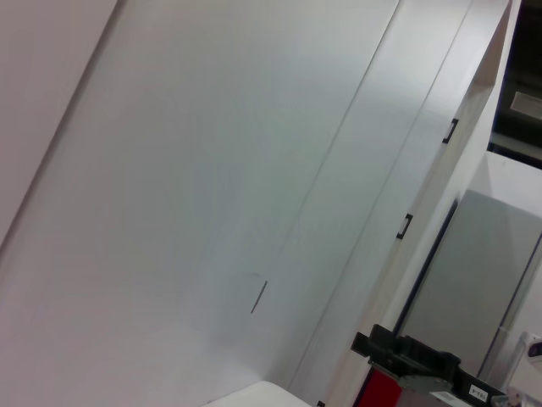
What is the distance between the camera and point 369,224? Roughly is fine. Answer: About 92 centimetres.
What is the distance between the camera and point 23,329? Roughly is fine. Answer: About 29 centimetres.
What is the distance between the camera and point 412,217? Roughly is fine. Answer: About 133 centimetres.
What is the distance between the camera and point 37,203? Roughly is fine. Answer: About 26 centimetres.
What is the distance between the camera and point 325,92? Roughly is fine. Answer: About 53 centimetres.
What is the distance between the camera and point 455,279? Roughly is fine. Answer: About 179 centimetres.
